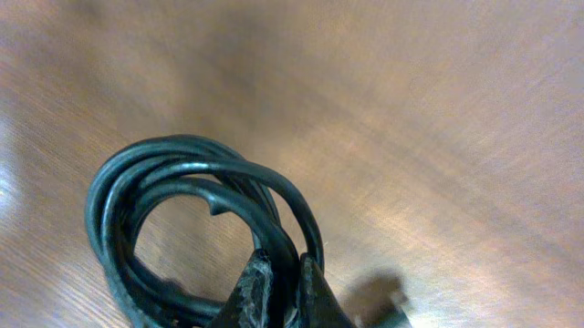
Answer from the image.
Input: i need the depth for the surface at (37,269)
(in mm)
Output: Roughly 186 mm.
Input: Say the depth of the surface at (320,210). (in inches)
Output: Roughly 7.3 in.
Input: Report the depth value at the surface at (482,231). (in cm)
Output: Roughly 18.0 cm.
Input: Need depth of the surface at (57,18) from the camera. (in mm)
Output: Roughly 204 mm.
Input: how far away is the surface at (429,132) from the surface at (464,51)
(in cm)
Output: Roughly 6.0 cm.
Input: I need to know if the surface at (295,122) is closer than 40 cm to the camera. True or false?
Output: True.
